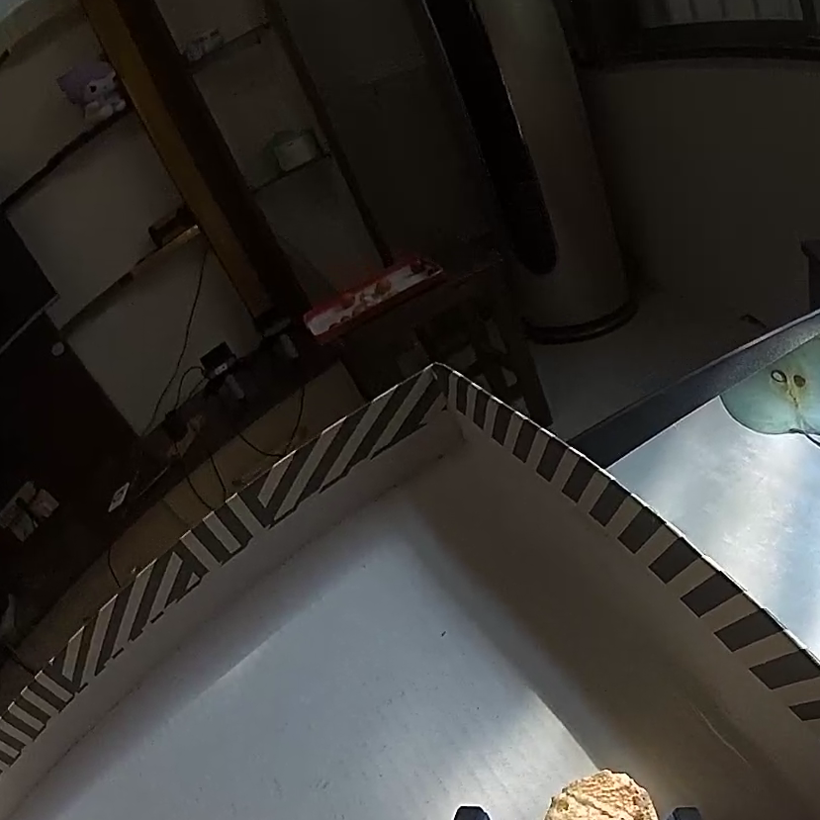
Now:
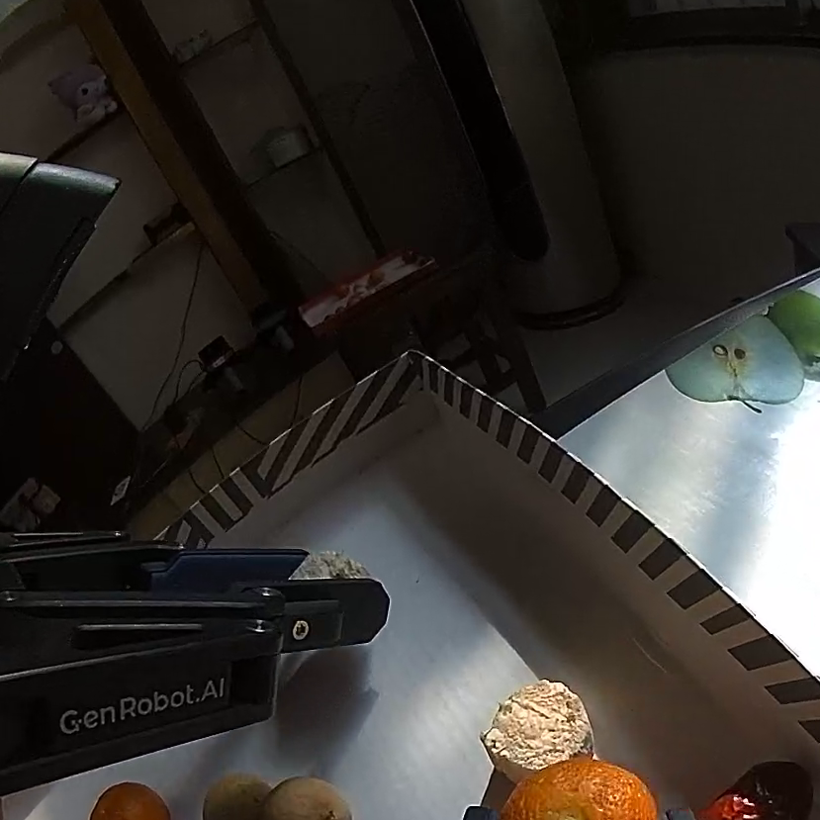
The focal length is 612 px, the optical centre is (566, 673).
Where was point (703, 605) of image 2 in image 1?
[798, 690]
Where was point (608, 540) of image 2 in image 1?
[677, 601]
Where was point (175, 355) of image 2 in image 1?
[177, 361]
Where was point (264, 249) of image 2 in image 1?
[270, 255]
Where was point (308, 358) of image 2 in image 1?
[311, 368]
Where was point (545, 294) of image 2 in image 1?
[553, 307]
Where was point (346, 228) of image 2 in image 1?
[353, 236]
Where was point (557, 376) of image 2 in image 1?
[565, 392]
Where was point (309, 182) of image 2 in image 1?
[316, 188]
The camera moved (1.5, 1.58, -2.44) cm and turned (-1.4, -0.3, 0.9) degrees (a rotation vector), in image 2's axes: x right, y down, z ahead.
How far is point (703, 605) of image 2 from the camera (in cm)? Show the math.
Same point in image 1: (798, 690)
Lens distortion: too large to triangulate
Depth by eye: about 14.2 cm
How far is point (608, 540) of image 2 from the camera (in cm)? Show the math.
Same point in image 1: (677, 601)
Lens distortion: small
Corrected for the turn = (677, 601) rotated by (1.4, 0.3, -0.9) degrees = (679, 584)
Shift in x = 679 - 608 = 71 px
Pixels from centre = 679 - 566 = 113 px
Depth = (focal length * move right - pixels from centre * move ahead) / shift = (612 * 1.5 - 113 * (-2.44)) / 71 = (918 - (-275.72)) / 71 = 1193.72 / 71 = 16.8 cm
